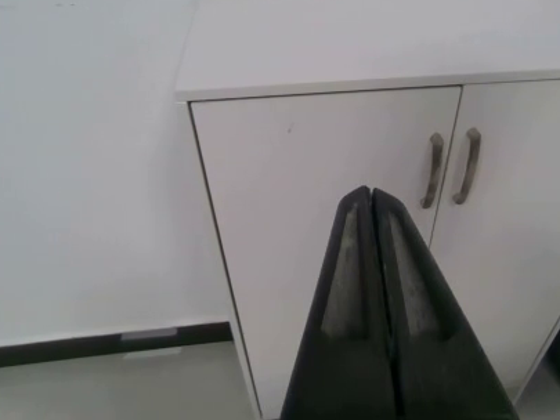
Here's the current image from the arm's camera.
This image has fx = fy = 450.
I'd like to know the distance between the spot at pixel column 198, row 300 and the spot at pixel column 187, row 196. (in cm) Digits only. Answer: 31.4
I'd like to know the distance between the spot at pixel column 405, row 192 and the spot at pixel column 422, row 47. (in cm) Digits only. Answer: 15.8
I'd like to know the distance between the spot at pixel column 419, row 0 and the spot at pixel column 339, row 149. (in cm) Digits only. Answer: 27.6
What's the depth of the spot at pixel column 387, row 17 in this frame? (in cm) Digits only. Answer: 53.5
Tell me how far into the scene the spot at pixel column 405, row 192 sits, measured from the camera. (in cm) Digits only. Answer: 50.5
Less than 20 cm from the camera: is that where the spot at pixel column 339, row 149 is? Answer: No.
